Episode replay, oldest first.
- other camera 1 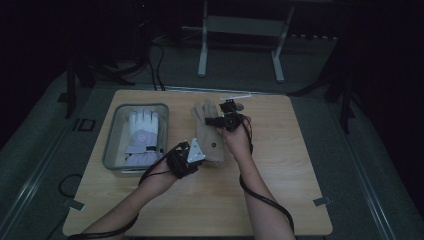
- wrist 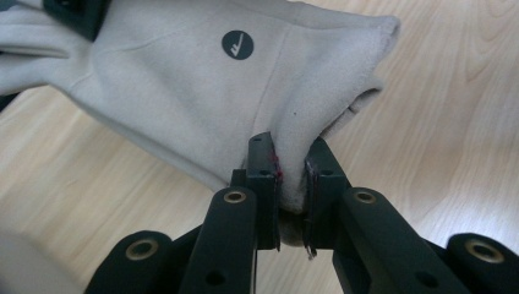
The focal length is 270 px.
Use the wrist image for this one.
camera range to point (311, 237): 83 millimetres
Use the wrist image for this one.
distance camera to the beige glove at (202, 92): 125 millimetres
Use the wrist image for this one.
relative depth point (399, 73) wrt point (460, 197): 53 millimetres
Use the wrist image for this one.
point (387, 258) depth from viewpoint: 51 millimetres
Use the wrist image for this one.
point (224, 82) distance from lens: 126 millimetres
